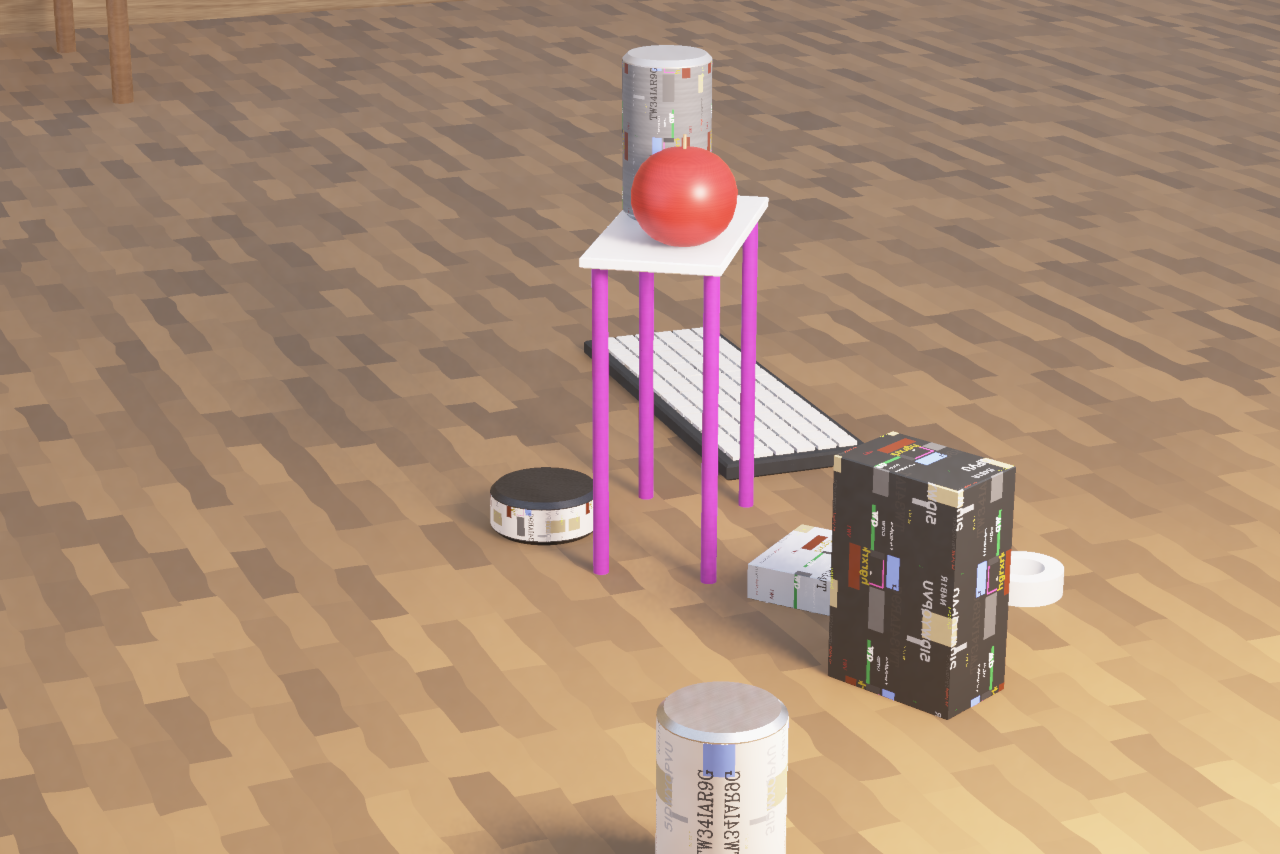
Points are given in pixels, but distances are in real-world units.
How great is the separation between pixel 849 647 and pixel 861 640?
0.013 m

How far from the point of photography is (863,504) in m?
1.650

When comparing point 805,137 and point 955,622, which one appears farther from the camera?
point 805,137

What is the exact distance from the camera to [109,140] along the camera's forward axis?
126.01 inches

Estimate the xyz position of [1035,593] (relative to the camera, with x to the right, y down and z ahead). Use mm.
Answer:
(284, 120, 1818)

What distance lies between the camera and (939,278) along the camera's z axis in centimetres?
261.7

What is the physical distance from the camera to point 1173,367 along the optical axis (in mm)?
2341

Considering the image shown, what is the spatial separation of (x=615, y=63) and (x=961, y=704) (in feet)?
7.034

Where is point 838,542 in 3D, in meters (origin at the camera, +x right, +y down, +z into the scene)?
(0.131, 0.076, 1.673)

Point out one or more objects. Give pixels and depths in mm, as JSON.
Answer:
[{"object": "can", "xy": [542, 506], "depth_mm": 1917}, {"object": "box", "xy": [920, 573], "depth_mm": 1632}]

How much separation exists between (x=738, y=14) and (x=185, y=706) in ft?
8.377

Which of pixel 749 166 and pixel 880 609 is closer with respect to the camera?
pixel 880 609

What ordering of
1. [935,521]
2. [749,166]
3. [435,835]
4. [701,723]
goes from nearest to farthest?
[701,723], [435,835], [935,521], [749,166]

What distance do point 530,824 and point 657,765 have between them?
13.0 cm

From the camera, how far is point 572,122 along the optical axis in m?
3.301

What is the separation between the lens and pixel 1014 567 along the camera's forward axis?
186.0 centimetres

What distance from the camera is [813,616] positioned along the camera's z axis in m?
1.805

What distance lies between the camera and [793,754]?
160.2 centimetres
